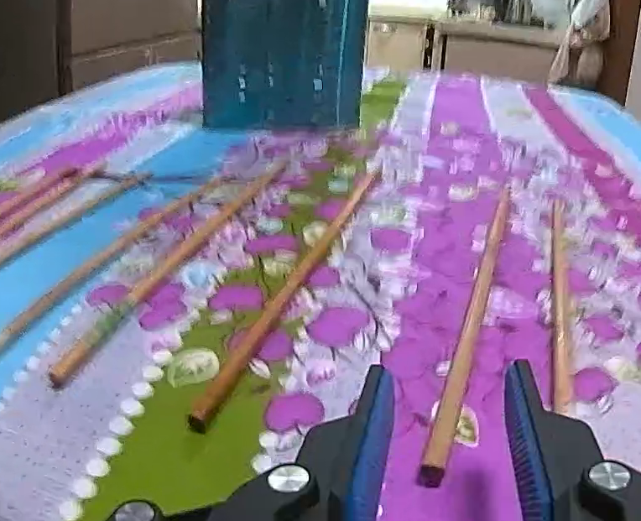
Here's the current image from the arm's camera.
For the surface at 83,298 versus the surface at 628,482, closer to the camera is the surface at 628,482.
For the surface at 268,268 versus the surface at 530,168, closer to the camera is the surface at 268,268.
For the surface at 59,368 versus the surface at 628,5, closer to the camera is the surface at 59,368.
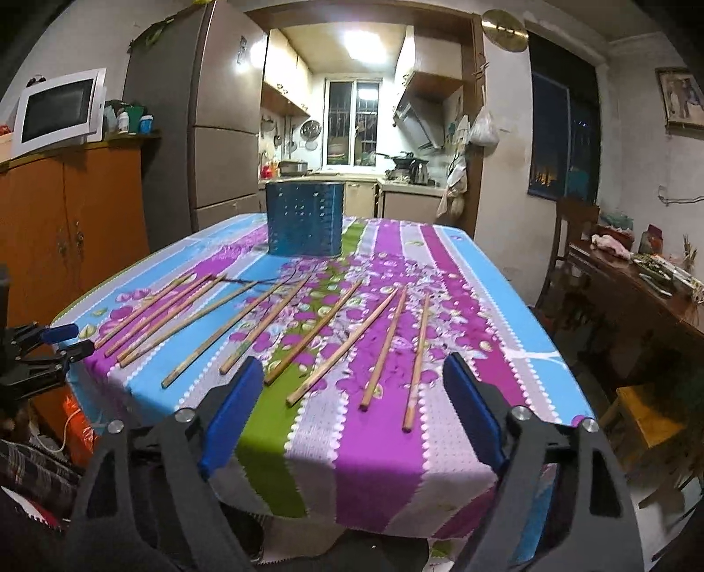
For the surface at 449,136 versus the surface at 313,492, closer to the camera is the surface at 313,492.
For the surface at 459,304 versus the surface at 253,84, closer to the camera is the surface at 459,304.
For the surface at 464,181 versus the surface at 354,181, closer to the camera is the surface at 464,181.
